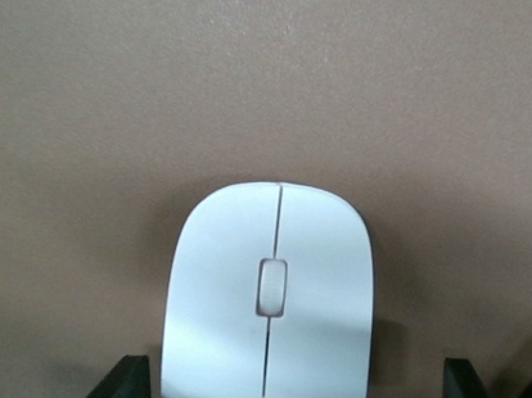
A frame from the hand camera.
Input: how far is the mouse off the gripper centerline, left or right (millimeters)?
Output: With respect to the gripper tips, the lateral displacement of the mouse is 7 millimeters left.
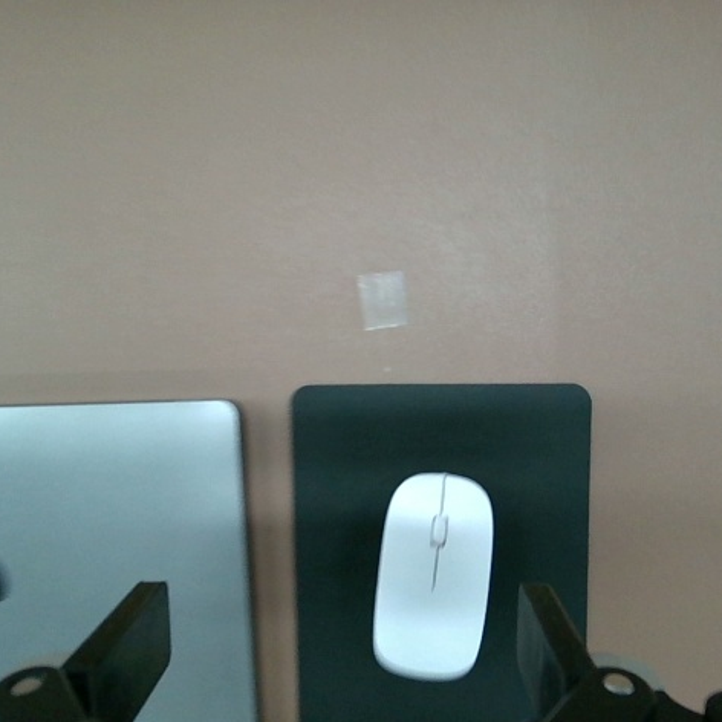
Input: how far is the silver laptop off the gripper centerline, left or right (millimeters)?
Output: With respect to the gripper tips, the lateral displacement of the silver laptop is 186 millimeters left.
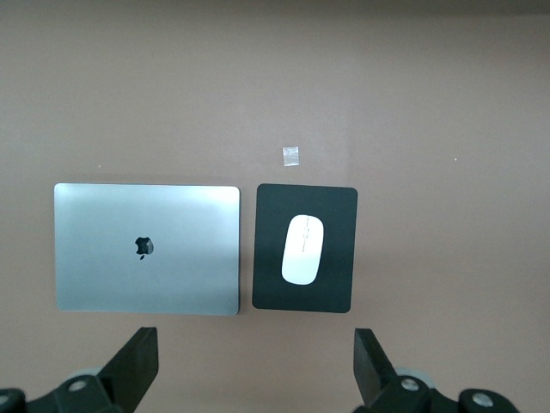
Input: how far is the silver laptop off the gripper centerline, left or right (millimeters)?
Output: With respect to the gripper tips, the lateral displacement of the silver laptop is 212 millimeters left.
